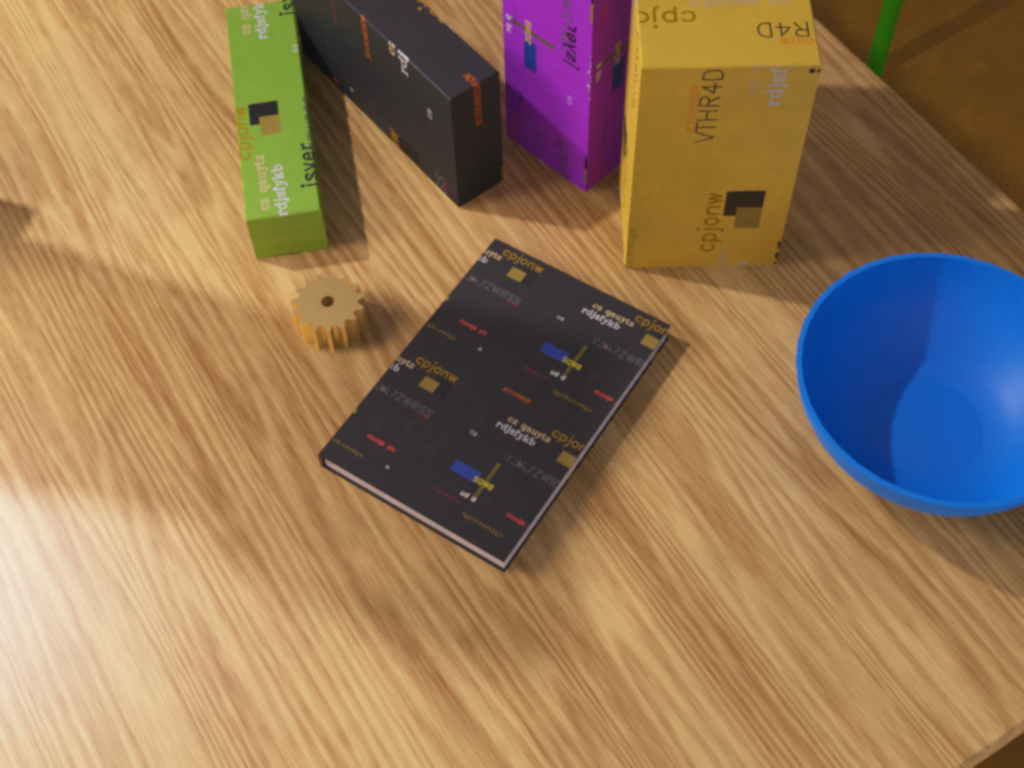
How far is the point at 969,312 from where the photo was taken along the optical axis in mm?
775

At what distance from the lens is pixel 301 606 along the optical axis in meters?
0.719

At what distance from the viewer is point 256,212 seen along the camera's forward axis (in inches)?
32.00

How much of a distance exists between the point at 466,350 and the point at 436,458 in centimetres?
7.2

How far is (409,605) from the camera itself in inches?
28.26

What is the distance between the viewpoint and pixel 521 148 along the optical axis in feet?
2.908

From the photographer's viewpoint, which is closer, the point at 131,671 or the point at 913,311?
the point at 131,671

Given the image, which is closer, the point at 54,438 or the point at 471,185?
the point at 54,438

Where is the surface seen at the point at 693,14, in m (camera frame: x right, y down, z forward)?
(0.094, -0.191, 0.713)

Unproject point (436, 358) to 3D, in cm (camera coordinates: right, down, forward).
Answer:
(-4.3, -1.4, 78.4)

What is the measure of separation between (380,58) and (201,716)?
1.296ft

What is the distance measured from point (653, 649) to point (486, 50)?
43.8cm

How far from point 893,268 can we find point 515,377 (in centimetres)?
21.7

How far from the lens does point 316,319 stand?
79.1 centimetres

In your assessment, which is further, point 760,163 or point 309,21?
point 309,21

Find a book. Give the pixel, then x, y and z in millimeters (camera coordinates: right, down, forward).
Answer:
(496, 402), at (-9, 10, 767)

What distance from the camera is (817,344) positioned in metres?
0.756

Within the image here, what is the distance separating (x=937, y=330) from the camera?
782mm
